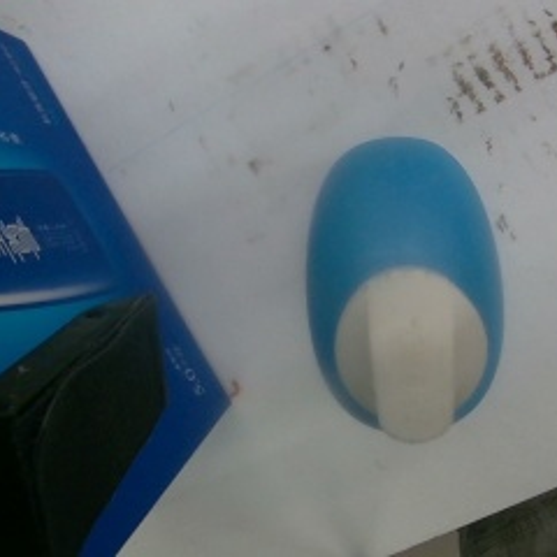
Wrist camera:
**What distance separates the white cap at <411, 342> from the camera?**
10.0 cm.

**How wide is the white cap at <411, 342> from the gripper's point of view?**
3.2 cm.

